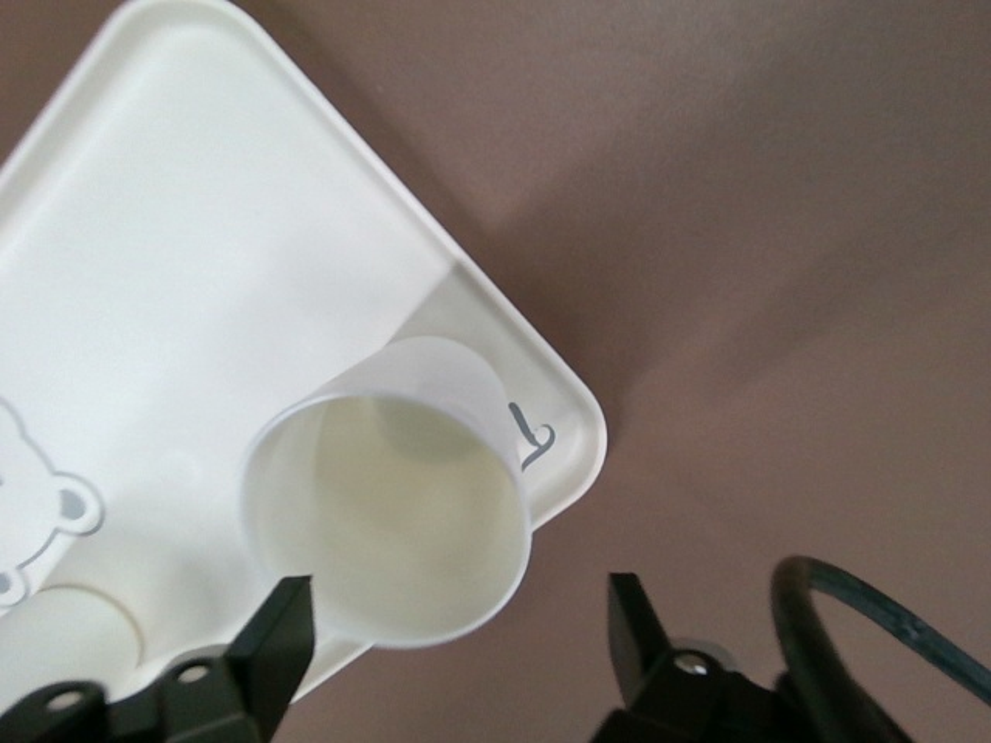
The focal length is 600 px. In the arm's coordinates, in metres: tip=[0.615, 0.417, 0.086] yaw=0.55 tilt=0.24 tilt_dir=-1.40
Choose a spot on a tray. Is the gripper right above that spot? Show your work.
Tray: pixel (211, 246)
Spot straight below the gripper: (459, 592)
Offset right in the picture ≈ -0.098 m
Offset up in the picture ≈ 0.085 m
Picture right, in the arm's axes = (cos(yaw), sin(yaw)) = (cos(0.55), sin(0.55)) = (0.853, 0.523)
Picture up, in the arm's axes = (-sin(yaw), cos(yaw)) = (-0.523, 0.853)
Move = offset right · picture right + offset up · picture up = -0.098 · (0.853, 0.523) + 0.085 · (-0.523, 0.853) = (-0.128, 0.021) m
Goal = tip + move = (0.615, 0.417) + (-0.128, 0.021) = (0.487, 0.438) m
Distance to move = √((-0.128)² + 0.021²) = 0.130 m
Lined up (within 0.02 m)? 0.130 ≥ 0.02, so no
